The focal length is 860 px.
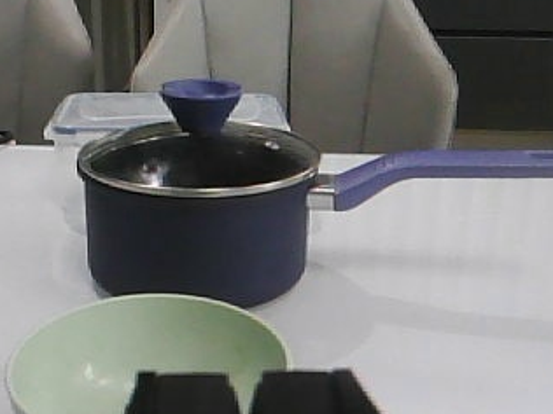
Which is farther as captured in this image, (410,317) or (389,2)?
(389,2)

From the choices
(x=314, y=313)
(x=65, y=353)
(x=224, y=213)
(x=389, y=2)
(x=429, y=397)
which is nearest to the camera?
(x=65, y=353)

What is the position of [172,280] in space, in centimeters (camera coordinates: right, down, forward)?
(-6.9, 4.8, 56.3)

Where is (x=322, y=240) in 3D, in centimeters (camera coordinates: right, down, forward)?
(3.8, 2.7, 71.1)

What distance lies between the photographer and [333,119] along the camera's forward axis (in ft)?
4.448

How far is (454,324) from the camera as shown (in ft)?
1.916

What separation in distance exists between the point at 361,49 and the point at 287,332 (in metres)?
0.846

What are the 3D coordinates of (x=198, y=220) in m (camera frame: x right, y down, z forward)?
(-0.049, 0.009, 0.543)

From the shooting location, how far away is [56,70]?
146.8 centimetres

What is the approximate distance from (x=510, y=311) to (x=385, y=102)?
74.6 centimetres

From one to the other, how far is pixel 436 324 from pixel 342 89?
2.651 feet

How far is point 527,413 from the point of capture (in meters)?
0.488

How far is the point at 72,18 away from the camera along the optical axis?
4.902 ft

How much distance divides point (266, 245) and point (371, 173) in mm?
95

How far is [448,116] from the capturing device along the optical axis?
1259 mm

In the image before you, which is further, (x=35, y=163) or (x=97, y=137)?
(x=35, y=163)

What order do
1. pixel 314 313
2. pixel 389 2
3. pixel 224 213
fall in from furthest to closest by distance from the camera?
1. pixel 389 2
2. pixel 314 313
3. pixel 224 213

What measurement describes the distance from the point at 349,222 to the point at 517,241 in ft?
0.454

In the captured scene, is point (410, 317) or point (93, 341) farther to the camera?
point (410, 317)

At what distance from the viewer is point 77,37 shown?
1476mm

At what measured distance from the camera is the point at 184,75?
129.3cm

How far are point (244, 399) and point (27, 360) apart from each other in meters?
0.109

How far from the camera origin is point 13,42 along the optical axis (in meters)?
1.499
